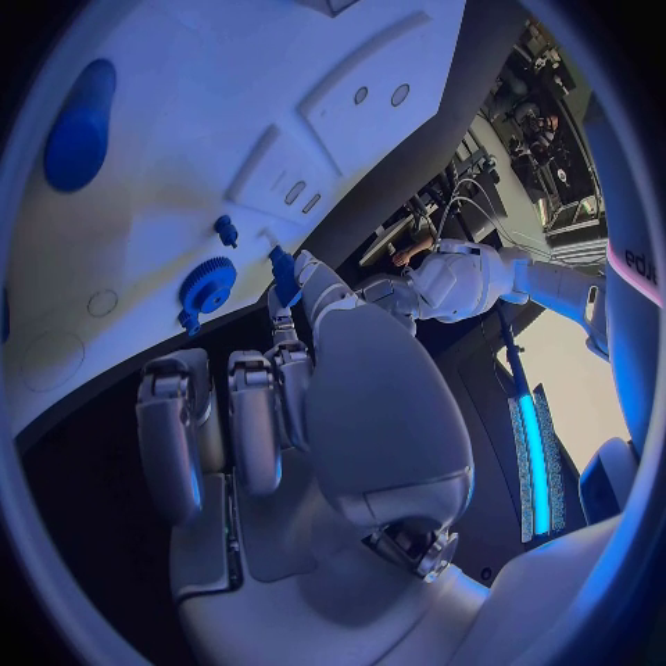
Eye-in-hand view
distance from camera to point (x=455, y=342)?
Around 107.4 inches.
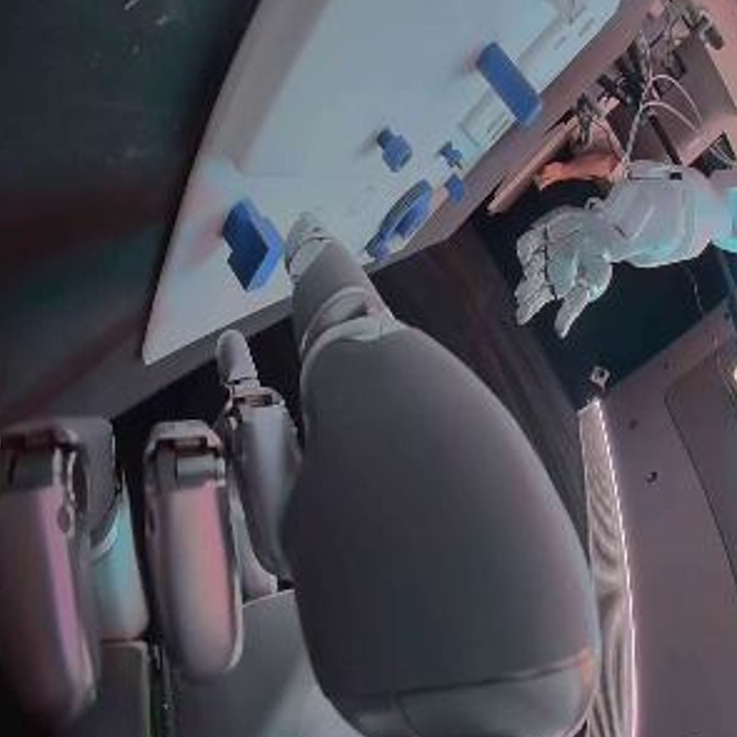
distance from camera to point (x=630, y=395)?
Around 94.3 inches.
